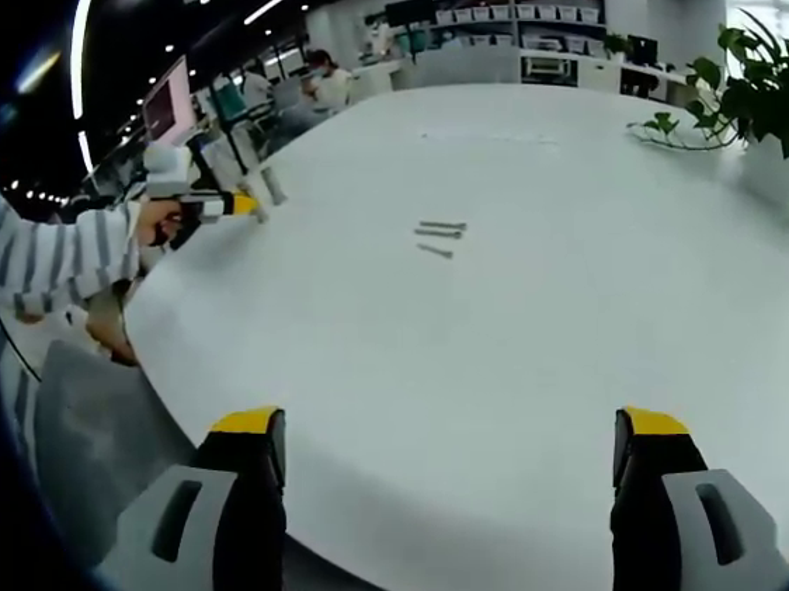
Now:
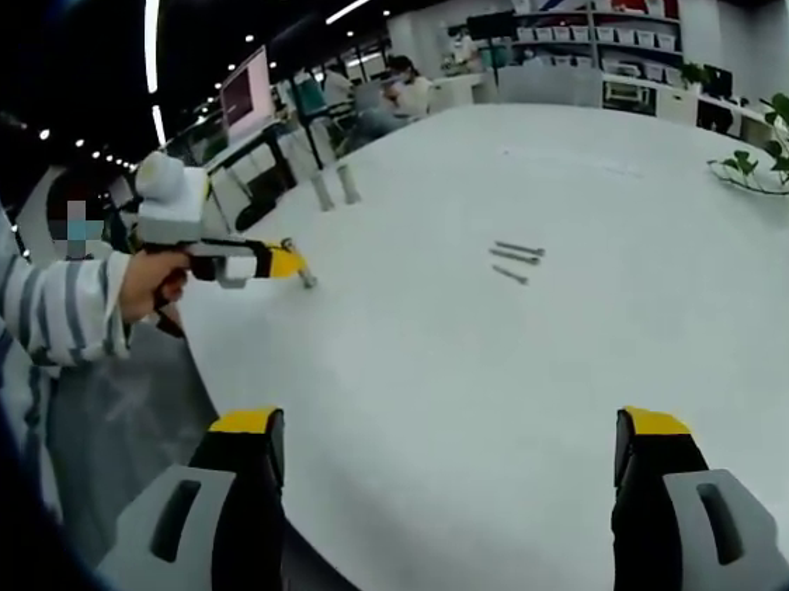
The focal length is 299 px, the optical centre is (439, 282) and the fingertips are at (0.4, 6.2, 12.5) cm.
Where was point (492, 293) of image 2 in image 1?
[417, 272]
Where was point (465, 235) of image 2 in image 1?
[388, 220]
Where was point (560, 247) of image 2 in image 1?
[485, 220]
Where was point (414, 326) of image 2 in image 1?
[348, 313]
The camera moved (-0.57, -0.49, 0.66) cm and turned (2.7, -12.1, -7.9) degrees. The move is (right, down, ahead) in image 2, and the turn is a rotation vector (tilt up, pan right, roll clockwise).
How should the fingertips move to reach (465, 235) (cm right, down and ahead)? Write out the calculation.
In image 1: (388, 220)
Lens distortion: small
With the camera's turn undone = (388, 220) rotated by (-2.7, 12.1, 7.9) degrees = (459, 233)
Disparity in x = 459 − 465 = -6 px, too small to triangulate
Estimated depth ≈ 33.2 cm
Right of the camera ≈ 2.9 cm
Down from the camera ≈ -5.4 cm
From the fingertips = (right, down, depth) − fingertips = (2.9, -5.4, 33.2) − (0.4, 6.2, 12.5) = (2.5, -11.6, 20.7) cm
Between the fingers? no
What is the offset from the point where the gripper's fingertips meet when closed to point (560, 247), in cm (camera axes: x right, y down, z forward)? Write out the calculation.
In image 1: (485, 220)
Lens distortion: small
With the camera's turn undone = (485, 220) rotated by (-2.7, 12.1, 7.9) degrees = (560, 243)
Disparity in y = 243 − 247 = -4 px, too small to triangulate
Estimated depth ≈ 28.3 cm
Right of the camera ≈ 12.2 cm
Down from the camera ≈ -3.5 cm
From the fingertips = (right, down, depth) − fingertips = (12.2, -3.5, 28.3) − (0.4, 6.2, 12.5) = (11.8, -9.7, 15.8) cm
Between the fingers? no
